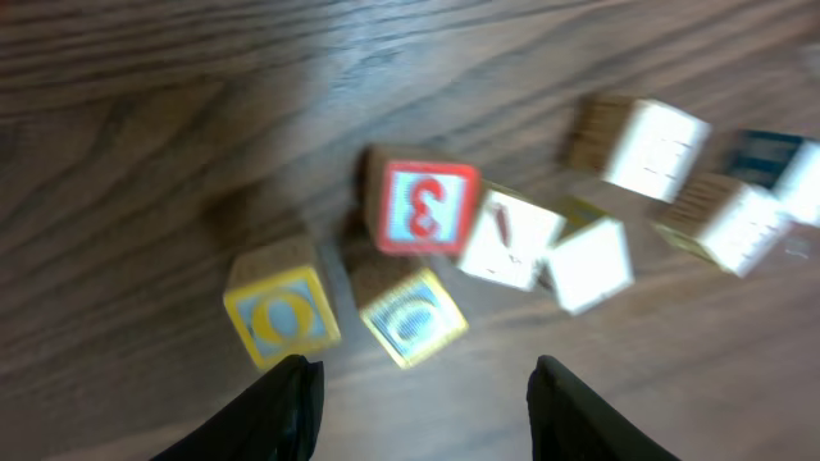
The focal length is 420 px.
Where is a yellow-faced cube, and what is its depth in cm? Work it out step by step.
Position in the image: (408, 309)
Opposite edges: (375, 261), (435, 351)
Apparent size = √((435 - 375)² + (351 - 261)²) = 108 px
True size ≈ 4.0 cm
Depth = focal length × true size / apparent size = 420 × 4.0 / 108 = 15.6 cm
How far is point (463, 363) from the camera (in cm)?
19.9
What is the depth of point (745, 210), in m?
0.166
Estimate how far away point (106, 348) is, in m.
0.154
